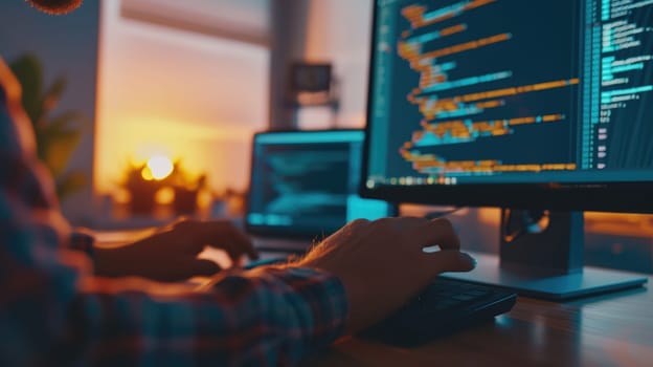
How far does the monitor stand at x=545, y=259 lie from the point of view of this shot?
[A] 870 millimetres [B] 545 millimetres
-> [A] 870 millimetres
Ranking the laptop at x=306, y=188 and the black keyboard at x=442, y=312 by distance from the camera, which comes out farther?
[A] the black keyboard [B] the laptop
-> [B] the laptop
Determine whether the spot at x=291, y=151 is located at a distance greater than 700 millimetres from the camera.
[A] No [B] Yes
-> [B] Yes
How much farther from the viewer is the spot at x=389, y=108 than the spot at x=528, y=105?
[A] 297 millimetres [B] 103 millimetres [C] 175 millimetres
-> [C] 175 millimetres
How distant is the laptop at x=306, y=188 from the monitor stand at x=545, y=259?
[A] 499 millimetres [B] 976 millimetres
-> [A] 499 millimetres
